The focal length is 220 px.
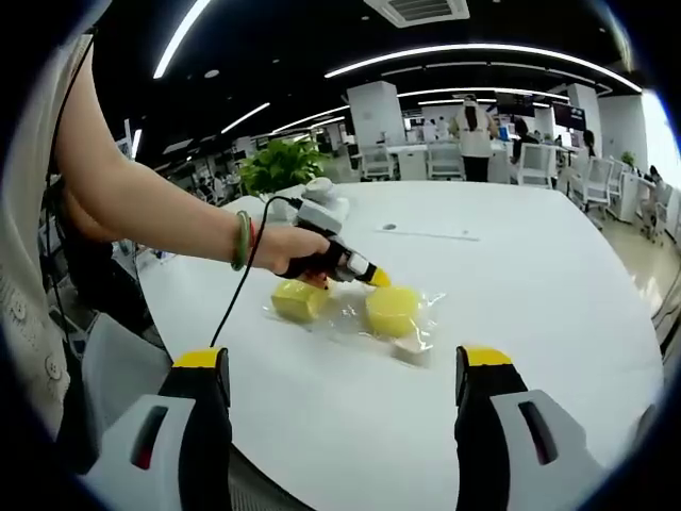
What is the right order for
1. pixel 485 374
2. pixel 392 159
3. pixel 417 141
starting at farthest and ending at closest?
pixel 417 141 > pixel 392 159 > pixel 485 374

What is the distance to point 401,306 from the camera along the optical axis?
292 millimetres

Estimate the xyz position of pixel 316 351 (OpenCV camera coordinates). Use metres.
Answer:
(-0.036, 0.143, 0.299)

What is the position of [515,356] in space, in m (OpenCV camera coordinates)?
(0.222, 0.134, 0.200)

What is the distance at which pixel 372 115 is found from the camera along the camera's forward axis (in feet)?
14.648

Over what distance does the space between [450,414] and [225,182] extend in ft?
20.632

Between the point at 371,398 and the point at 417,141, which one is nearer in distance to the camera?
the point at 371,398

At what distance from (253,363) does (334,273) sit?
18.9 centimetres

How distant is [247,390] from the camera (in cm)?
24.9

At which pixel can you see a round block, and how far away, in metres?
(393, 309), 0.294 metres

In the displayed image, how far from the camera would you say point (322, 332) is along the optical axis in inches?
13.03

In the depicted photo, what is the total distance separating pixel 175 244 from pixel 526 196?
1.039 m

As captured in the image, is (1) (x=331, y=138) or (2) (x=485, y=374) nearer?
(2) (x=485, y=374)

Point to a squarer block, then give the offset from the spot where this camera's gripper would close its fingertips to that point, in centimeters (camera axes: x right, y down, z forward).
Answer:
(299, 302), offset (-7.9, 2.6, 22.1)

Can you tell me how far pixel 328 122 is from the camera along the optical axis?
498.3 centimetres

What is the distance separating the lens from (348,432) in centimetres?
18.3

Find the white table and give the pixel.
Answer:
[553,319]

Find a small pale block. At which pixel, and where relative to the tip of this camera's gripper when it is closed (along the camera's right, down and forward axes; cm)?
[410,350], offset (7.8, 7.3, 13.6)

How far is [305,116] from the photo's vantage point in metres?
4.843

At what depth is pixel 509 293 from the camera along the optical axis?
29.7 cm

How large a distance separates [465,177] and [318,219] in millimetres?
2859
